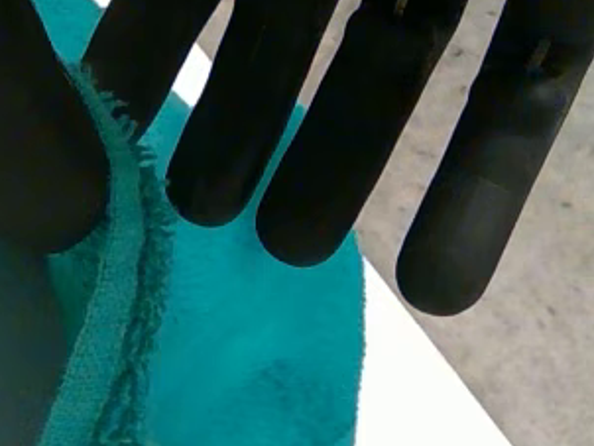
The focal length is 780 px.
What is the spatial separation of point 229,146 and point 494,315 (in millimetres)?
499

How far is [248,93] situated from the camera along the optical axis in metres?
0.14

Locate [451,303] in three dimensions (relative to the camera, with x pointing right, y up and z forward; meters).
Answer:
(0.024, -0.013, 0.125)

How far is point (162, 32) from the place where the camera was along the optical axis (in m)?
0.13

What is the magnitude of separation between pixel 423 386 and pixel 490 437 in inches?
3.26

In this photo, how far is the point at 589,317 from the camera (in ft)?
1.90

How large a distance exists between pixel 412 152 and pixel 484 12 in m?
0.11

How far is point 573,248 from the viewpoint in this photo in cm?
58.3

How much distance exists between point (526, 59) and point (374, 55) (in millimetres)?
24

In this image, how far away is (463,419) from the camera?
53.6 cm

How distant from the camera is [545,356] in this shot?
590mm

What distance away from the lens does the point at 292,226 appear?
135 millimetres

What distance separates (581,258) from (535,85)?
0.49m

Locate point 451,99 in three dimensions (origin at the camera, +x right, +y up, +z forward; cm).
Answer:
(11.4, 9.2, 61.0)

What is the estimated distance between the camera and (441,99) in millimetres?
613

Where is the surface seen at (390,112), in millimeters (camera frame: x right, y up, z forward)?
(16, 19, 139)

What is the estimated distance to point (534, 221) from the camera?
1.941 ft
